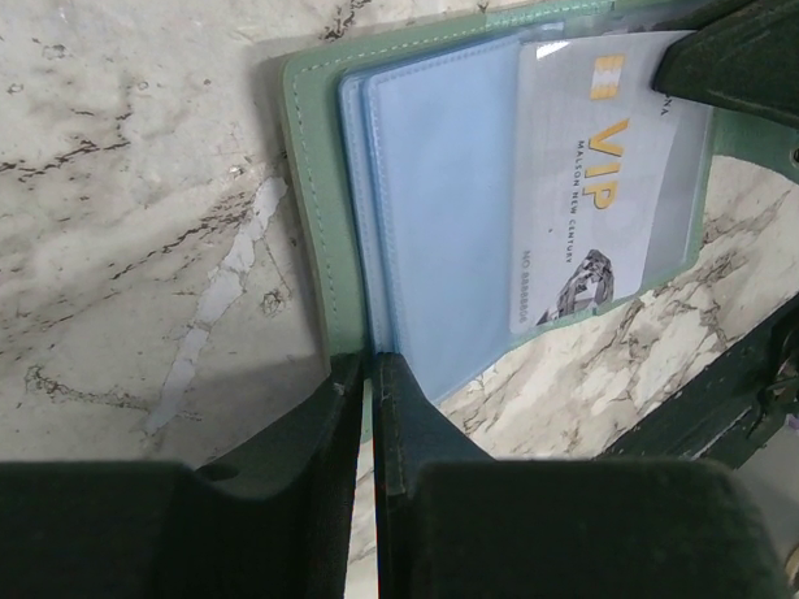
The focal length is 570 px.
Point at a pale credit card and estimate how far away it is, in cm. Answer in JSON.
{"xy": [595, 118], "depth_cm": 15.7}
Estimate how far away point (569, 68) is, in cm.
14.6
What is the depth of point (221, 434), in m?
0.137
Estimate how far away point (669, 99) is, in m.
0.167
